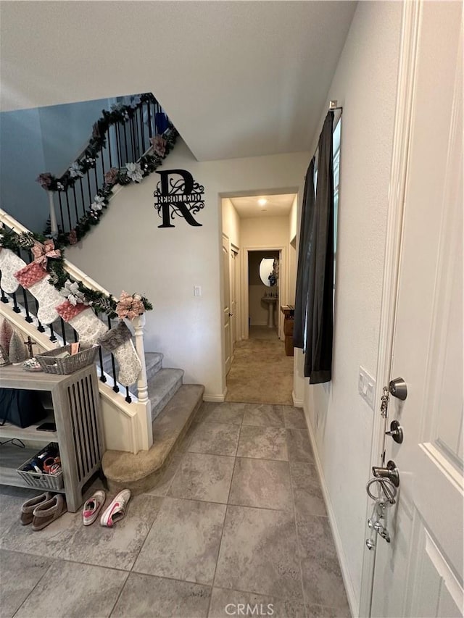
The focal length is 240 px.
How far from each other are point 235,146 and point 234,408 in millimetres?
2729

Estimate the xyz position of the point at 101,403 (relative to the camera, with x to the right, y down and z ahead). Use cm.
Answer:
(-100, 72, 182)

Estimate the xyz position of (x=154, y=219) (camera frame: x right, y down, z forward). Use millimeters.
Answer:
(-882, -1027, 2719)

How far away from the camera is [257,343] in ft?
17.3

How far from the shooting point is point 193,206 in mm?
2633

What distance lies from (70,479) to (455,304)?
2.10m

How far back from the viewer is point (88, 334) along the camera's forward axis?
177 cm

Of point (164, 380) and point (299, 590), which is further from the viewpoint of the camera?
point (164, 380)

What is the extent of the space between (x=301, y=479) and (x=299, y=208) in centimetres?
249

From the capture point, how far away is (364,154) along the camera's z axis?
0.99 m

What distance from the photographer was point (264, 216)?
17.0ft

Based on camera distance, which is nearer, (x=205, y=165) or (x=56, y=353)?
(x=56, y=353)

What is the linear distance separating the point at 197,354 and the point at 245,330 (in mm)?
2853

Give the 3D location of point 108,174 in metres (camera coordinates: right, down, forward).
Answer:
(-1.38, -1.50, 2.66)

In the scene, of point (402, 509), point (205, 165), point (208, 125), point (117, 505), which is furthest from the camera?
point (205, 165)

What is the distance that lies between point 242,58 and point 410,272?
5.04 feet

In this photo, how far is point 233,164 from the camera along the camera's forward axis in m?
2.51

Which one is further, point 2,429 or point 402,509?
point 2,429

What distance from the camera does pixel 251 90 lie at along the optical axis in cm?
158

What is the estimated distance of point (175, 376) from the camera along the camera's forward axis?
9.05 ft

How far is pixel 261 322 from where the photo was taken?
7.24 meters

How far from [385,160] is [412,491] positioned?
1.00m

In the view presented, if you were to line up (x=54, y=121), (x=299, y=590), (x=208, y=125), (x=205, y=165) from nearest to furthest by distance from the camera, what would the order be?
(x=299, y=590) < (x=208, y=125) < (x=205, y=165) < (x=54, y=121)
